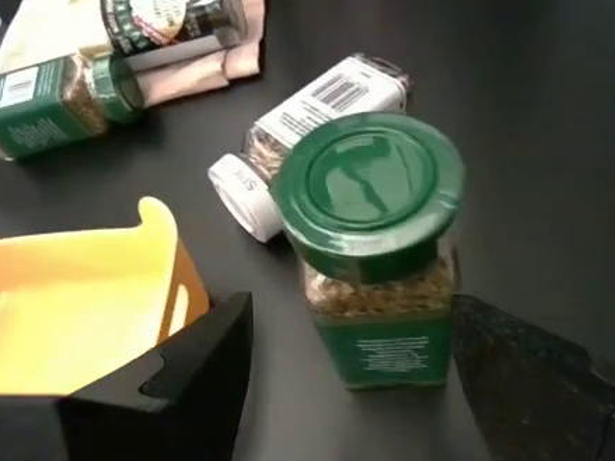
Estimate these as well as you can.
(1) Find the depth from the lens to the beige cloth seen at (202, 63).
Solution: 12.6 inches
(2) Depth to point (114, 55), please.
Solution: 11.6 inches
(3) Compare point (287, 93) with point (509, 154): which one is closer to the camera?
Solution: point (509, 154)
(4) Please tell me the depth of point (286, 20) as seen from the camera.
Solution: 13.9 inches
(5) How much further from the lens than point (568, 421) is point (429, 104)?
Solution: 8.1 inches
